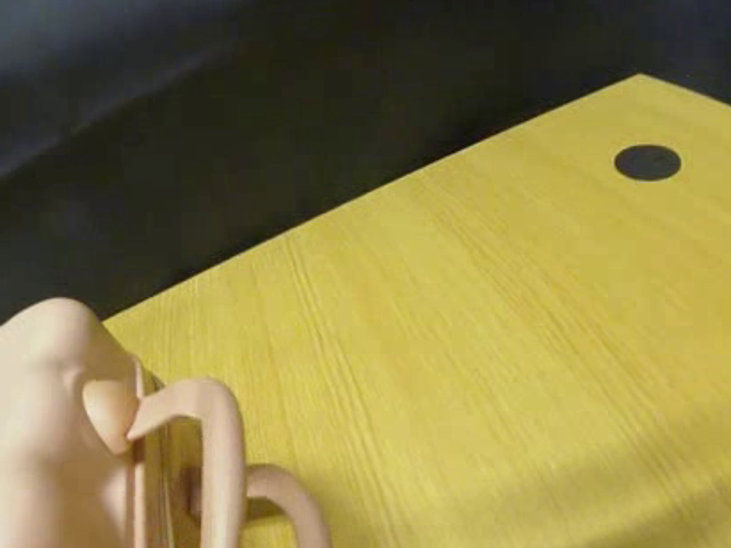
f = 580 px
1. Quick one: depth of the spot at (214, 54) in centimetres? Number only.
36.8
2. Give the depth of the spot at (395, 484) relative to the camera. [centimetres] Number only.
25.3
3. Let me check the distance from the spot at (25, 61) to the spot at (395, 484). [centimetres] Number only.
39.5
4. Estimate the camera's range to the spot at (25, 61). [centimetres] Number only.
32.7
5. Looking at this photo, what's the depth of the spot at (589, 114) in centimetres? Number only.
47.4
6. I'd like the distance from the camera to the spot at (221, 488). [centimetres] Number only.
12.0
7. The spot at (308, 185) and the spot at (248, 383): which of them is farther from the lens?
spot at (308, 185)
